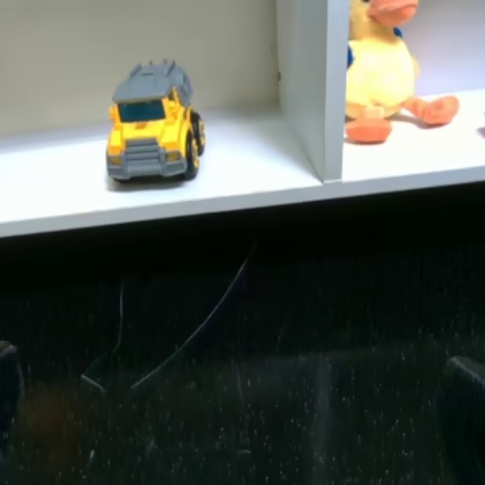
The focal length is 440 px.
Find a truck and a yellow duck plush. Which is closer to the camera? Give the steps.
Truck: pixel (156, 142), depth ≈ 30.1 cm
Yellow duck plush: pixel (384, 68), depth ≈ 33.2 cm
Compare the depths: 30.1 < 33.2
Closer: truck
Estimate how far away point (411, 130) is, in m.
0.339
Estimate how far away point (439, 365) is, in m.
0.272
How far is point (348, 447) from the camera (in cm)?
23.6
